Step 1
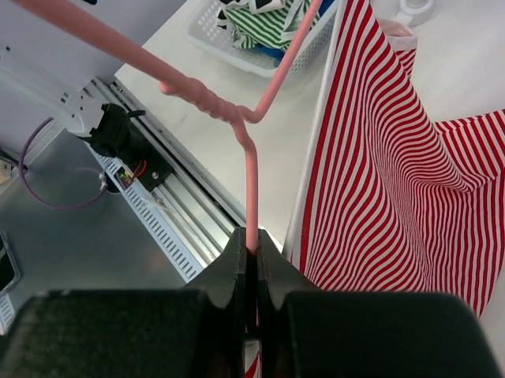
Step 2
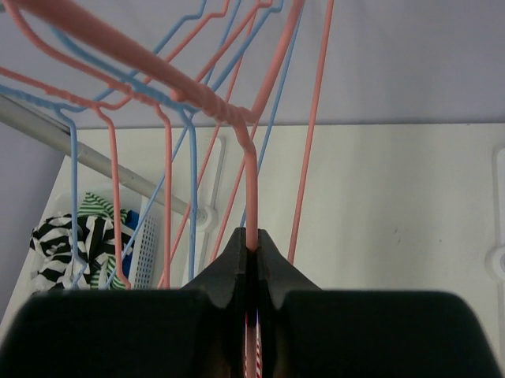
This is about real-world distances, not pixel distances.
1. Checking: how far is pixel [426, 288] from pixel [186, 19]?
0.536 metres.
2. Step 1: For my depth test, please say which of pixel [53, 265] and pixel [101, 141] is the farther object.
Pixel [53, 265].
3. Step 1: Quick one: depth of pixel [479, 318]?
0.396 metres.
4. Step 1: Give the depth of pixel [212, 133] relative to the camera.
0.627 metres.
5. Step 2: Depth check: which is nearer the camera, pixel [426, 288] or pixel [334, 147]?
Pixel [426, 288].
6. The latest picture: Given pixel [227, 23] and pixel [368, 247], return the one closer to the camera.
Pixel [227, 23].
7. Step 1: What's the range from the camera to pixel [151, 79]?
0.740 metres.
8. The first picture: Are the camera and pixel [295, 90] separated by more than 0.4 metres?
Yes.
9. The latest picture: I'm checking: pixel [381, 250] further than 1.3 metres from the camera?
No.
